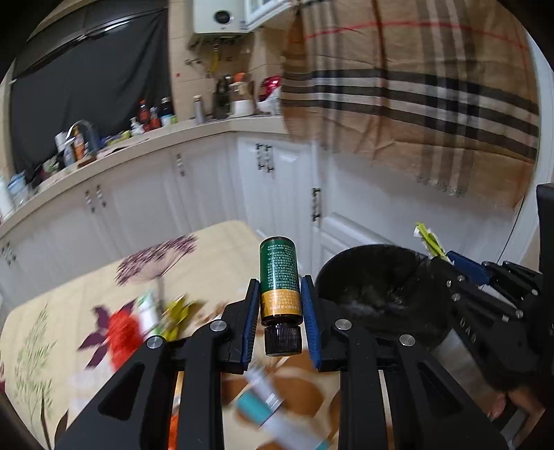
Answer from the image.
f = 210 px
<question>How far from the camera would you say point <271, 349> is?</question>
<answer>3.8 inches.</answer>
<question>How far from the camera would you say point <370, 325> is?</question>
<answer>14.5 inches.</answer>
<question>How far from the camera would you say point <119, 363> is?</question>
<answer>5.4 inches.</answer>
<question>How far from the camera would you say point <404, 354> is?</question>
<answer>2.1 inches.</answer>
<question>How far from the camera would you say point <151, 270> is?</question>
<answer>12.0 inches.</answer>
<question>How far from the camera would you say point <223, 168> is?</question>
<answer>43.0 inches.</answer>
